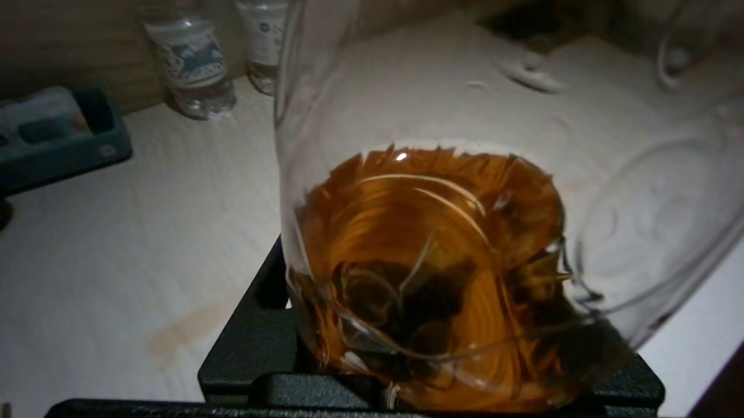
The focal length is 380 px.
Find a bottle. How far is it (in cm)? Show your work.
Location: (179, 28)
Endpoints: (161, 66), (219, 42)
Size in the image = √((219 - 161)² + (66 - 42)²) = 63 px
Physical size ≈ 6.3 cm
Depth = focal length × physical size / size in the image = 380 × 6.3 / 63 = 38.0 cm
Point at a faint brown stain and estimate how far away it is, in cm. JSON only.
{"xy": [174, 335], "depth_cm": 27.0}
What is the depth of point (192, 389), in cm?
24.7
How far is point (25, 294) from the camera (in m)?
0.29
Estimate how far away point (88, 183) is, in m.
0.36
